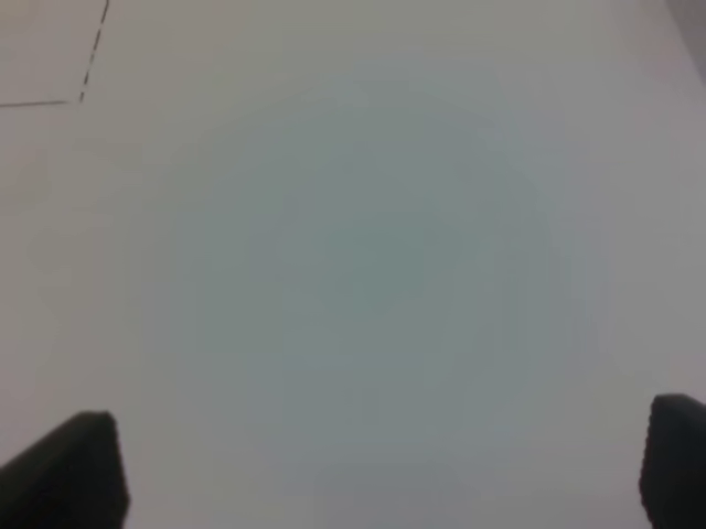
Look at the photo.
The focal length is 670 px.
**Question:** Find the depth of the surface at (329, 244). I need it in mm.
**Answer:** Estimated at 438 mm.

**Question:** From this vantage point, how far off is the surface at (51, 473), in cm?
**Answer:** About 9.5 cm from the camera.

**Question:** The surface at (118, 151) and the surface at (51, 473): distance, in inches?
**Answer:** It comes to 16.8 in.

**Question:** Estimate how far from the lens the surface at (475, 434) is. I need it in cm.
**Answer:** Maybe 36.3 cm.

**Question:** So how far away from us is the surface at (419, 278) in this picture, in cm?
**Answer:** The depth is 42.2 cm.

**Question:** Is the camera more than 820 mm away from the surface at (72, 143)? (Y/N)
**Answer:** N

